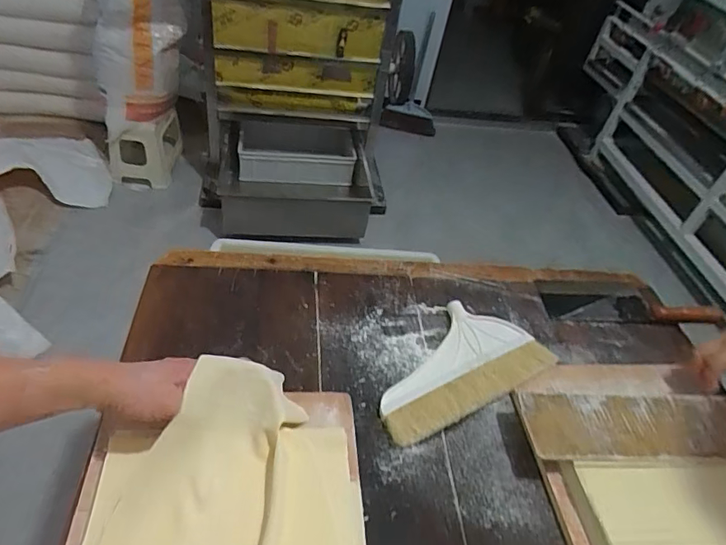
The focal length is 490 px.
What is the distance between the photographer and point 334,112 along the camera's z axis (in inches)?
81.07

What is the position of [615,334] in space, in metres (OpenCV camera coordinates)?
(0.418, 0.102, 0.841)

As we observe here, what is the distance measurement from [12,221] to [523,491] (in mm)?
2013

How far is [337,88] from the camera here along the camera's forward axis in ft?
6.540

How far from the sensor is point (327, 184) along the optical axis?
7.466ft

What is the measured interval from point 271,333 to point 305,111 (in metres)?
1.492

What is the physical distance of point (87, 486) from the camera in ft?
1.677

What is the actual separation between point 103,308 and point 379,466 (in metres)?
1.532

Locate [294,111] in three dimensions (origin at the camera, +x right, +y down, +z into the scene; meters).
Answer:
(-0.285, -0.660, 2.002)

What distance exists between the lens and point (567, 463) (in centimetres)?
59.9

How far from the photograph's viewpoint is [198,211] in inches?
79.88

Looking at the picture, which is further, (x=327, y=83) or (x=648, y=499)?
(x=327, y=83)

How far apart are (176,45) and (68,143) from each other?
74.4 cm

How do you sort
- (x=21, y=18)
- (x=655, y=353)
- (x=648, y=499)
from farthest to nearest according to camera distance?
(x=21, y=18) → (x=655, y=353) → (x=648, y=499)

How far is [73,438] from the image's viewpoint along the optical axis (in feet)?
4.253

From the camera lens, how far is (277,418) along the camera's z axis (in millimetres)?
554

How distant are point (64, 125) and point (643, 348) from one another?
8.496 feet

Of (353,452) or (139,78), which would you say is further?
(139,78)

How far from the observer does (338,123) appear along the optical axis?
6.863 ft

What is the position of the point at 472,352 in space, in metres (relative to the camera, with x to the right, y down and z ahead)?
(0.158, 0.116, 0.728)

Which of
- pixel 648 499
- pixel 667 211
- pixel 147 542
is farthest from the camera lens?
pixel 667 211

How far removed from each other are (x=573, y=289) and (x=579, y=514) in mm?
435

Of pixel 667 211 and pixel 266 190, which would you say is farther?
pixel 667 211
